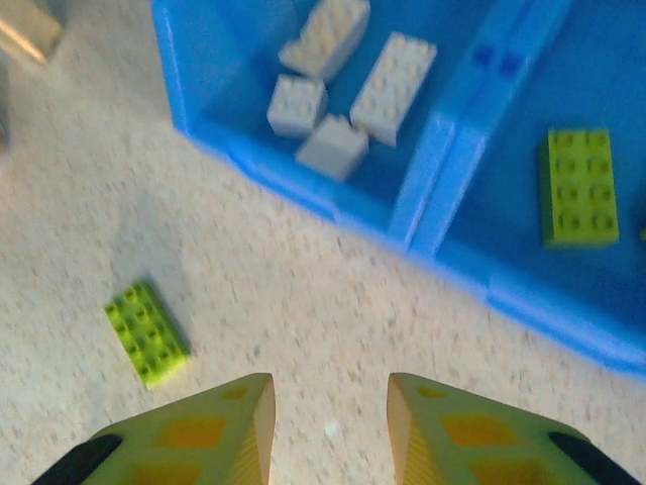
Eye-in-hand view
Q: A box must be placed so both the small white lego @ [299, 100] and the lime green lego brick @ [155, 349] are to its right in the image. Which one should it sit just beside, the lime green lego brick @ [155, 349] or the small white lego @ [299, 100]?
Options: the lime green lego brick | the small white lego
A: the lime green lego brick
Q: If arms enter from the left and right edges of the photo and the nearer arm always does the grasp, should the right arm take the lime green lego brick @ [155, 349]?
Options: yes | no
A: no
